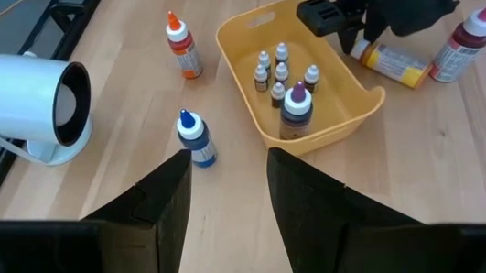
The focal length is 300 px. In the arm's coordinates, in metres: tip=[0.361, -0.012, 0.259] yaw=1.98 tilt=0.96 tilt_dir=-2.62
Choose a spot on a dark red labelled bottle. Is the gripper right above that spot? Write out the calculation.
Dark red labelled bottle: pixel (464, 39)
Going straight down, the gripper lands at: (257, 263)
Gap right in the picture ≈ 0.260 m
Gap up in the picture ≈ 0.211 m
Picture right, in the arm's axes = (cos(yaw), sin(yaw)) = (cos(1.98), sin(1.98)) = (-0.398, 0.917)
Picture up, in the arm's axes = (-sin(yaw), cos(yaw)) = (-0.917, -0.398)
Move = gap right · picture right + gap up · picture up = 0.260 · (-0.398, 0.917) + 0.211 · (-0.917, -0.398) = (-0.297, 0.154) m
New position = tip + move = (0.361, -0.012) + (-0.297, 0.154) = (0.064, 0.142) m
Distance to move = √((-0.297)² + 0.154²) = 0.335 m
Lined up (within 0.02 m)? 0.335 ≥ 0.02, so no
